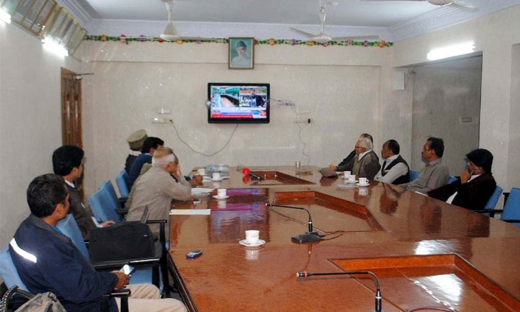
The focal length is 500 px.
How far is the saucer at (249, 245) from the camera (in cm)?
242.0
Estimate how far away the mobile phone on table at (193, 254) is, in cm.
225.8
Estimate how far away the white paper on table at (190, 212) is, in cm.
335.4
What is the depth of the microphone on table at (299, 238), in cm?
254.0
